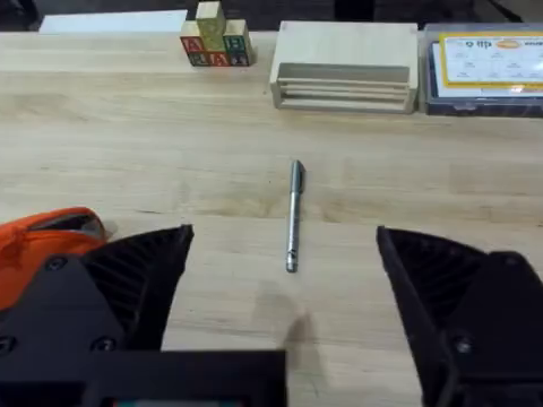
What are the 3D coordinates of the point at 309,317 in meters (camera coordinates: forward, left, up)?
(0.444, -0.041, -0.122)

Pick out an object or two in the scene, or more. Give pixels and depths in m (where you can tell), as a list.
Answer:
- clear plastic box (505, 68)
- pen (295, 215): 0.490 m

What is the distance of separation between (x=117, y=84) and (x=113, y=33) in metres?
0.116

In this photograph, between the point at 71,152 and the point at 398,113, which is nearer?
the point at 398,113

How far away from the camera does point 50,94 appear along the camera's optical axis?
0.636 m

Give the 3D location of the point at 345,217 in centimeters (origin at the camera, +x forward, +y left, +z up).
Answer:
(48.8, -8.8, -1.7)

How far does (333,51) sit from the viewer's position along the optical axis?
1.753 ft

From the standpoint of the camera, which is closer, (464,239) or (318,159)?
(464,239)

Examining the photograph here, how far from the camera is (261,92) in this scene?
0.588 m

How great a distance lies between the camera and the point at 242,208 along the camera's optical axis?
0.510 meters

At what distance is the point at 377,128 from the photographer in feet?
1.760

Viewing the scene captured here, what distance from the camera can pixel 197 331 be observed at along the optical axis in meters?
0.453

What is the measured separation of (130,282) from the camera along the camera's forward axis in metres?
0.139

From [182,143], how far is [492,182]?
15.56 inches

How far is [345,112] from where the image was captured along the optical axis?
0.554m

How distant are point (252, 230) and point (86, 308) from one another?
1.234 ft

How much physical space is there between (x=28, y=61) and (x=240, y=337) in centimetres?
56.7

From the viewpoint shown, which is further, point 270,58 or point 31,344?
point 270,58
